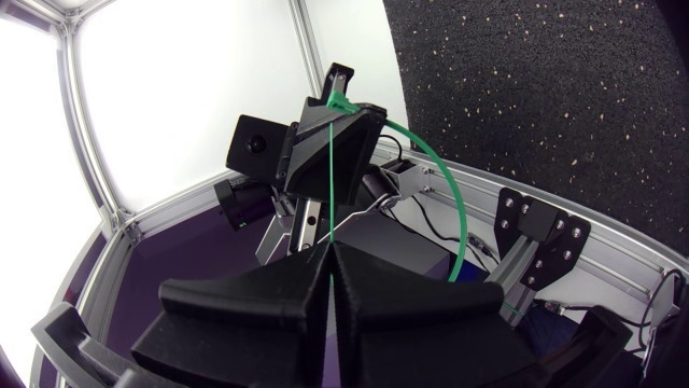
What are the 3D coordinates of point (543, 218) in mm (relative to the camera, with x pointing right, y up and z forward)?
(265, -46, 225)

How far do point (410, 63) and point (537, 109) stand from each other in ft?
0.79

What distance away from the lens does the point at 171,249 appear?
87.41 inches

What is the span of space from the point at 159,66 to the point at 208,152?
1.018 feet

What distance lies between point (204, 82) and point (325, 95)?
1.915 feet

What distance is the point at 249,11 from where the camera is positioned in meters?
0.58

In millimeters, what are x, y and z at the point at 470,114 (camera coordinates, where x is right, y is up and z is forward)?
(213, 105, 330)

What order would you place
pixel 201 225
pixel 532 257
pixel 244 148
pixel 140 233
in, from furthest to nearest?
pixel 201 225 > pixel 140 233 > pixel 532 257 > pixel 244 148

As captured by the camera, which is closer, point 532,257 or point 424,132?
point 532,257

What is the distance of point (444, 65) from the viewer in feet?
1.08

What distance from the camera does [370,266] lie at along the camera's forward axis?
0.234ft

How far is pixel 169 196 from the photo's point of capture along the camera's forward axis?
631 mm

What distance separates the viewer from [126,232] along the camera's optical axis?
517 millimetres

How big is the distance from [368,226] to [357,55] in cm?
156.1

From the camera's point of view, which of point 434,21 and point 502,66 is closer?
point 502,66

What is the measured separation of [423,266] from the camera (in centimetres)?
146.0

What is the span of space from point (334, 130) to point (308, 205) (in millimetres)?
73

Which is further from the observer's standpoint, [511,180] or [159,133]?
[159,133]

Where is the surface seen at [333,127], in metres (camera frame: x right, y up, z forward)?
(-0.001, 0.027, 0.120)

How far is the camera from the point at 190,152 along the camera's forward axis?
633 millimetres

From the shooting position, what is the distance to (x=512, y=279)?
192 mm

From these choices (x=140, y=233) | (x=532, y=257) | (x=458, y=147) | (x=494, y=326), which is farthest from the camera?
(x=140, y=233)

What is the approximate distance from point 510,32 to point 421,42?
0.17 metres
